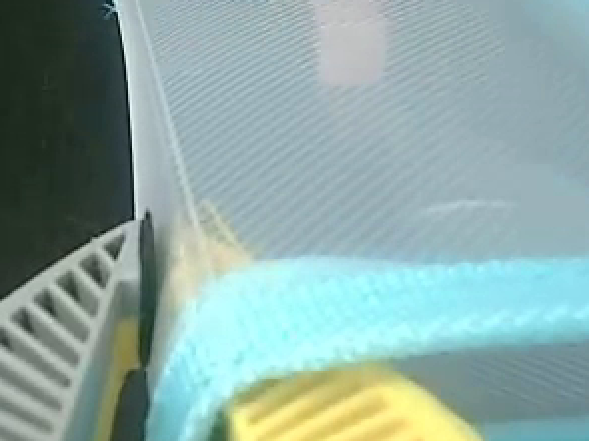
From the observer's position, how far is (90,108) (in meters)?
0.270

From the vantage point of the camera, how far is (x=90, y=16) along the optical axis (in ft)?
0.917

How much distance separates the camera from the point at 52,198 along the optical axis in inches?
10.22

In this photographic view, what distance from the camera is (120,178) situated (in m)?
0.265

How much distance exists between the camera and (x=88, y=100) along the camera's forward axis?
0.889 feet
